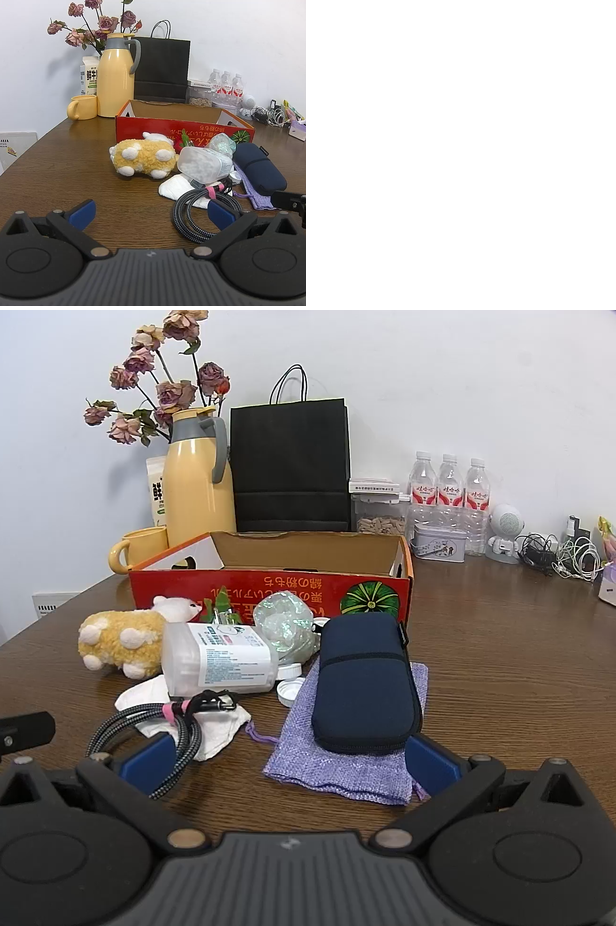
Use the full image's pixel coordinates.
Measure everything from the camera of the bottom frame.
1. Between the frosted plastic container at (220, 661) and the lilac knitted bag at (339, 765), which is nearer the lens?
the lilac knitted bag
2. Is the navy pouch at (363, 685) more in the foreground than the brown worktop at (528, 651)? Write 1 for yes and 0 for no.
1
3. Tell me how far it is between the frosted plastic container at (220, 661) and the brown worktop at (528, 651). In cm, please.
approximately 32.4 cm
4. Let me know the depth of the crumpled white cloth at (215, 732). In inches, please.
approximately 9.0 in
